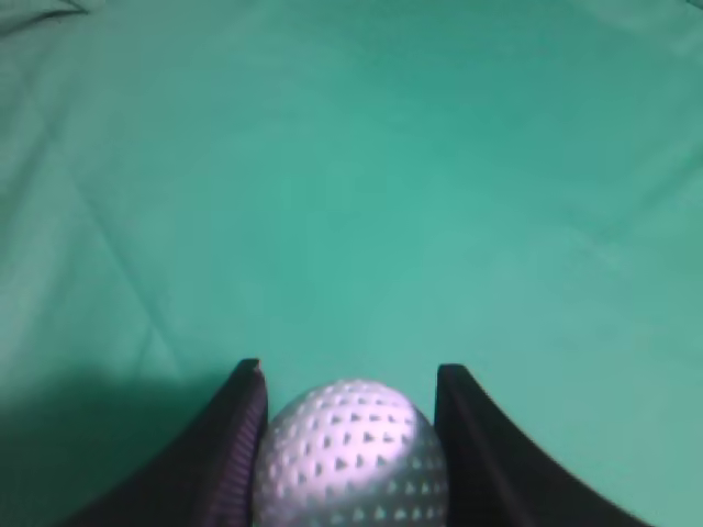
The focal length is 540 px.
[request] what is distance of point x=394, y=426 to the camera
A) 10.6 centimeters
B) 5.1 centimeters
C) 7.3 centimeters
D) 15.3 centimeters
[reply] A
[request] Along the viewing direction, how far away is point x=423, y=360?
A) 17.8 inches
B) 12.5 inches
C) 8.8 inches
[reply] C
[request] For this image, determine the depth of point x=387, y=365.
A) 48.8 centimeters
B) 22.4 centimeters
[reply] B
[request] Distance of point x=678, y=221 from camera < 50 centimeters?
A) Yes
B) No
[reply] A
